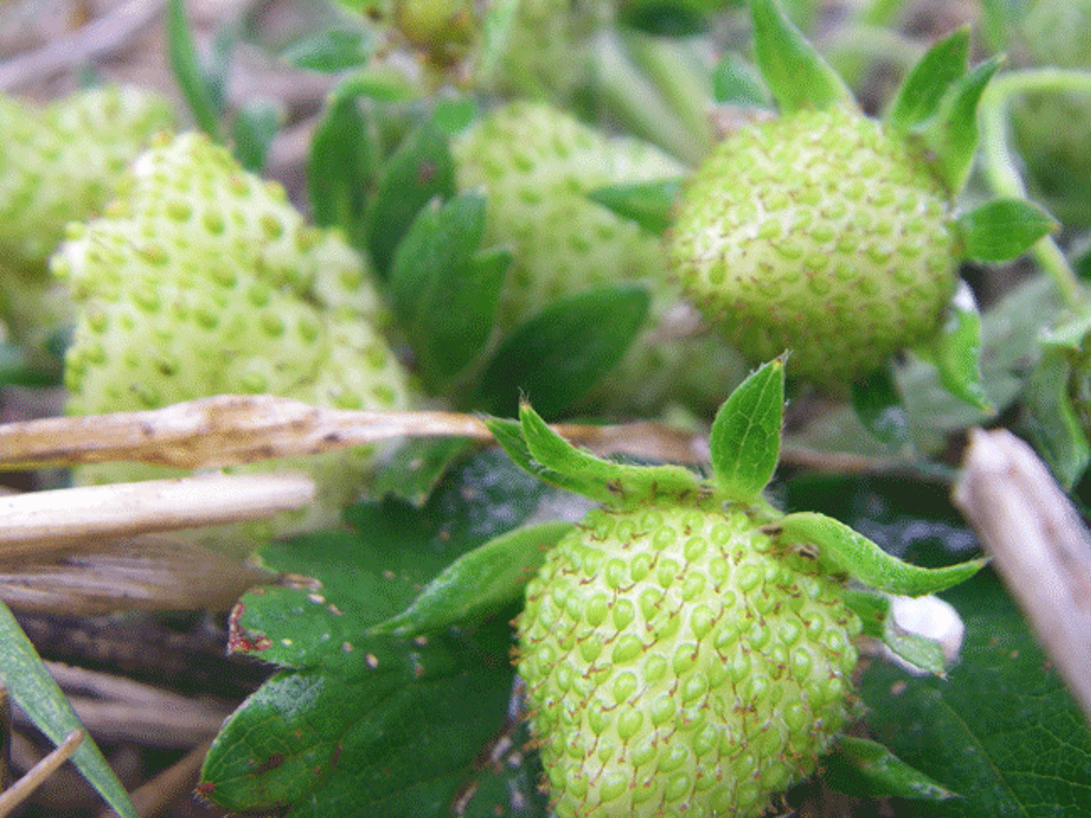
Question: What's the distance from my viewpoint to the background leaf at (563, 350)? Give it in cm.
Answer: 11.2 cm.

Question: What's the camera depth reading for the green sepal at (588, 465)? Give it in cm.
Answer: 8.7 cm.

Question: In this photo, does the spot at (995, 628) lie less than 16 cm from the point the shot was taken from?
Answer: Yes.

Question: Give me the depth of the green leaf at (867, 557). Give it in cm.
Answer: 8.3 cm.

